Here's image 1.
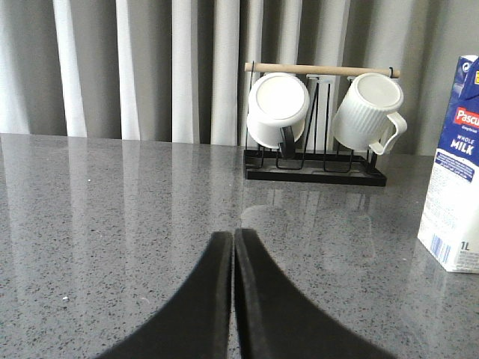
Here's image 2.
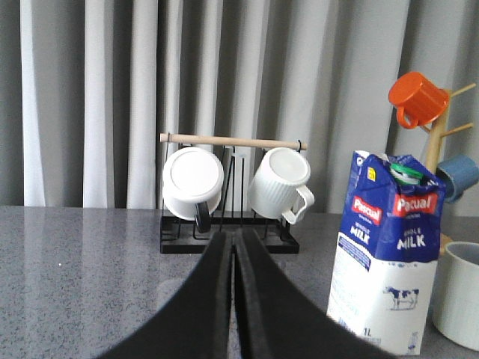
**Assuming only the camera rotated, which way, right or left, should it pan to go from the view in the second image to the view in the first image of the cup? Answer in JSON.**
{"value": "left"}

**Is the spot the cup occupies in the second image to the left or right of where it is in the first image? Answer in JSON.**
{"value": "left"}

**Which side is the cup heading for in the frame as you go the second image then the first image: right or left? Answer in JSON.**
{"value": "right"}

